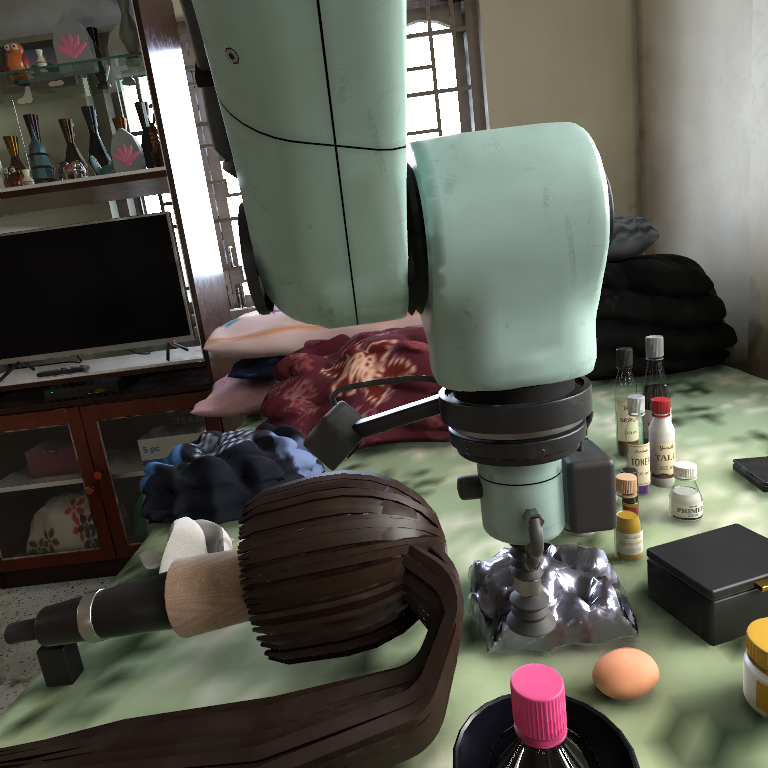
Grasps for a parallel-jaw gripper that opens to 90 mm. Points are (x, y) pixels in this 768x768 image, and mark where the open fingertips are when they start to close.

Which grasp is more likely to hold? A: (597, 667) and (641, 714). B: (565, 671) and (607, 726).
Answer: A

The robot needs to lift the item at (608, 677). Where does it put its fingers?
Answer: [[583, 673], [671, 702]]

